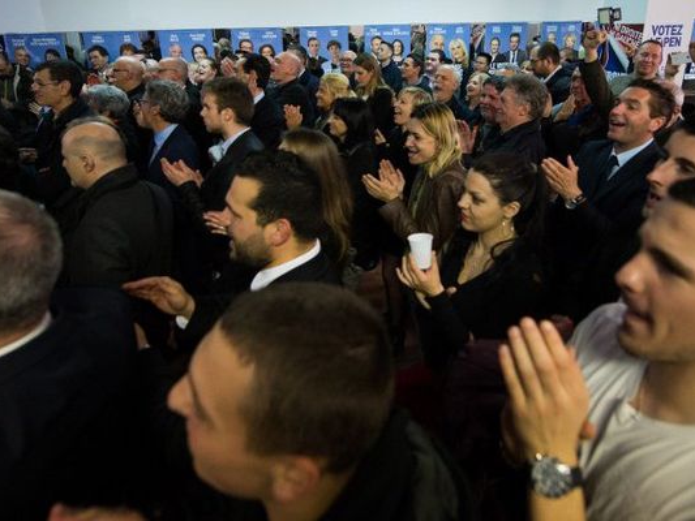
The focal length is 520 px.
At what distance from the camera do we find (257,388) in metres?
0.82

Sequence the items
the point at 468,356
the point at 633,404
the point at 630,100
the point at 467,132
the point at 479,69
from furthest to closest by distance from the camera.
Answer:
the point at 479,69 → the point at 467,132 → the point at 630,100 → the point at 468,356 → the point at 633,404

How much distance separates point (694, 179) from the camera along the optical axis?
3.50 feet

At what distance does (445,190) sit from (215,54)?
772 cm

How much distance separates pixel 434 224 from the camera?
2.83 meters

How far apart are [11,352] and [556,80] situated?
19.1 feet

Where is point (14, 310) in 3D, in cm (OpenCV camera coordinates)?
(-74, 11, 115)

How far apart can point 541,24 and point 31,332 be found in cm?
1190

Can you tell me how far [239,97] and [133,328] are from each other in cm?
229

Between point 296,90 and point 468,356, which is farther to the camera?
point 296,90

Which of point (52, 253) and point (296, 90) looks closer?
point (52, 253)

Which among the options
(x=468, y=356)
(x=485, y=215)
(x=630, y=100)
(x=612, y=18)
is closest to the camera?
(x=468, y=356)

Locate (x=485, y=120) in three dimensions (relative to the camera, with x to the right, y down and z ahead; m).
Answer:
(1.27, -1.29, 4.79)

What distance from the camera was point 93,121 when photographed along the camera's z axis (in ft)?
8.01

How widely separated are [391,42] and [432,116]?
7712 millimetres

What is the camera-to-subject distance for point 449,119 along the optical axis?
3060 millimetres

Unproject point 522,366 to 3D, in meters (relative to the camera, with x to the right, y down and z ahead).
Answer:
(0.32, 0.20, 0.96)

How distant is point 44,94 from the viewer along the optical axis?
3.98 m

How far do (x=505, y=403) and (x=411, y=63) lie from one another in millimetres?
6000

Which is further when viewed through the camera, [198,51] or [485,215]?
[198,51]

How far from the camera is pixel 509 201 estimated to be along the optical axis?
220 centimetres

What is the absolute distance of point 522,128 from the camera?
3568mm

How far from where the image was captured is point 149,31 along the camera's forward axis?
30.7 feet
